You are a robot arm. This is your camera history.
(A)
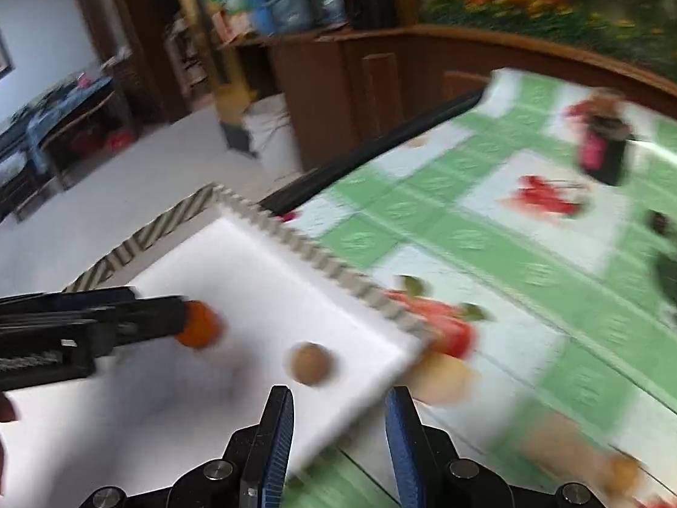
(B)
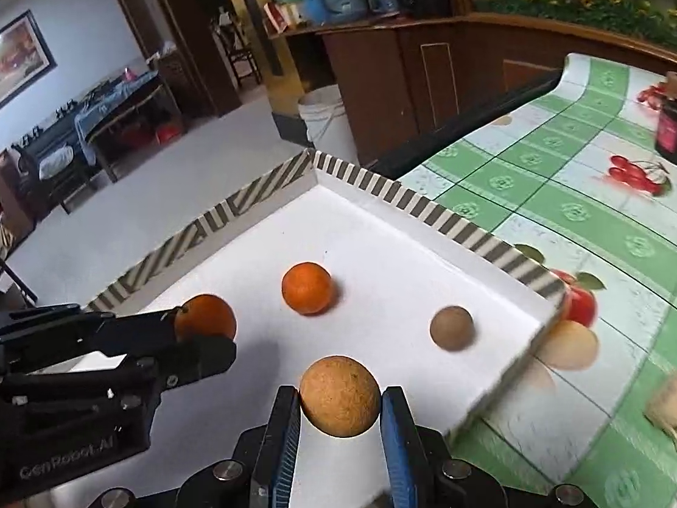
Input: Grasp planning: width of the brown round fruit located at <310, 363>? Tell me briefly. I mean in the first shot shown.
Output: The true width of the brown round fruit located at <310, 363> is 2.5 cm.
